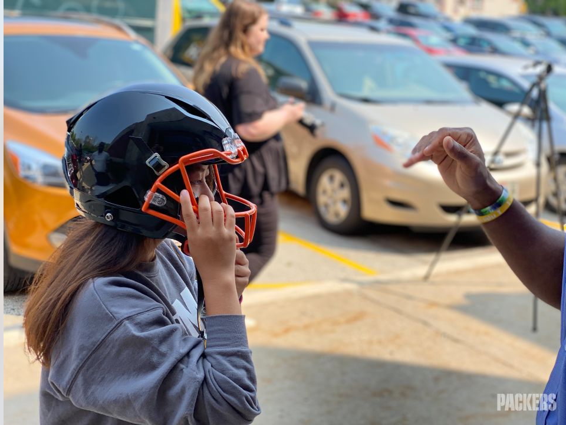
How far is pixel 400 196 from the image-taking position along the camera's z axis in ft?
21.4

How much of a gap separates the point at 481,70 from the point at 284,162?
5910 mm

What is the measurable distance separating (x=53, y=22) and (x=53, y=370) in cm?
498

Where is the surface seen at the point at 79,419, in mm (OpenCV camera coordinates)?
(-410, 415, 1566)

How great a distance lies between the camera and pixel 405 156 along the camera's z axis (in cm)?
646

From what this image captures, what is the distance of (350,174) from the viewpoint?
6833 mm

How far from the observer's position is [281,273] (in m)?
5.95

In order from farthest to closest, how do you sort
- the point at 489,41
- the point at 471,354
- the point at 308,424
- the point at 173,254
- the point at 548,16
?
the point at 548,16 > the point at 489,41 > the point at 471,354 > the point at 308,424 > the point at 173,254

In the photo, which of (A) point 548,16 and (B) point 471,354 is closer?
(B) point 471,354

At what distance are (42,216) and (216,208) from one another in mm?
3303

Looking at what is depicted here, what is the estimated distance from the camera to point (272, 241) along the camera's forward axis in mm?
4200

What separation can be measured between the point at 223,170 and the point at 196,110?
6.38ft

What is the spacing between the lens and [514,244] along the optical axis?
2.03m

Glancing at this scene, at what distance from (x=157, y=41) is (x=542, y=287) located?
900 cm

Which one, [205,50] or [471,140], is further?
[205,50]

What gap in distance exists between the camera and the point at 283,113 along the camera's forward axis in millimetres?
4137

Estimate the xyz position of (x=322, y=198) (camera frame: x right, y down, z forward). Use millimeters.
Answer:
(364, -129, 7221)

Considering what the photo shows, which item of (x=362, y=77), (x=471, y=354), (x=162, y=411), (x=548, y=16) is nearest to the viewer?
(x=162, y=411)

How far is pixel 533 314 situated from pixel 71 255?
3929 millimetres

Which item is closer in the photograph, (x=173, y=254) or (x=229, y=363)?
(x=229, y=363)

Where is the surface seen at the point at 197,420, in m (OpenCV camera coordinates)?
(-0.15, 0.37, 1.40)

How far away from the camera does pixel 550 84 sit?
29.0 feet

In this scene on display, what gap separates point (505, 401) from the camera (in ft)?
12.9
